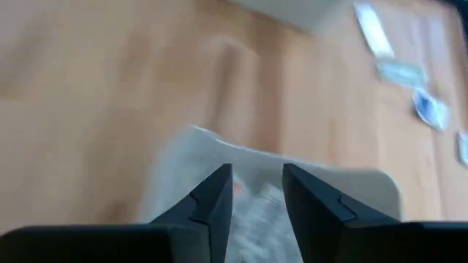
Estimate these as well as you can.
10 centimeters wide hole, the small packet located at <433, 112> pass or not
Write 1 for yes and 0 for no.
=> 1
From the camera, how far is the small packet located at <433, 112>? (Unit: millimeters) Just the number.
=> 344
